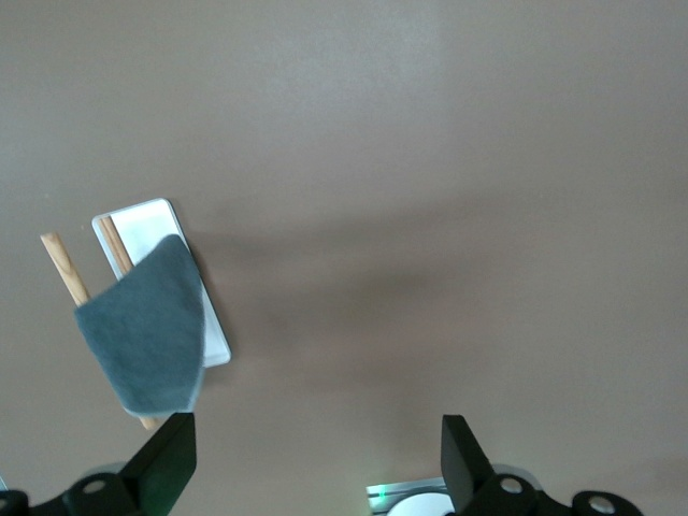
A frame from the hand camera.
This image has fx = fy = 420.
How far from the camera would you say the surface at (19, 174) is (cm)? 51.6
Depth reading at the point near (144, 223) (cm)? 53.3
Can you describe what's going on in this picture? A blue-grey cloth is draped over two light wooden rods, with a flat white rounded rectangular object beneath them, on a plain surface. Two black gripper fingers reach in from the bottom edge, and part of a white, rounded object shows between them. The rest of the surface is mostly empty, with some soft shadows across it.
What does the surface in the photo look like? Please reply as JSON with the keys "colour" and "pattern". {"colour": "greyish beige", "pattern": "plain"}
how far apart the point near (144, 223) and the towel near (151, 333)
(Unit: cm) 15.6
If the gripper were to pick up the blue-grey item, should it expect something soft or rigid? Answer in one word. Soft
how far away is the towel near (151, 333) from the camera in this shot
(Unit: cm) 45.8
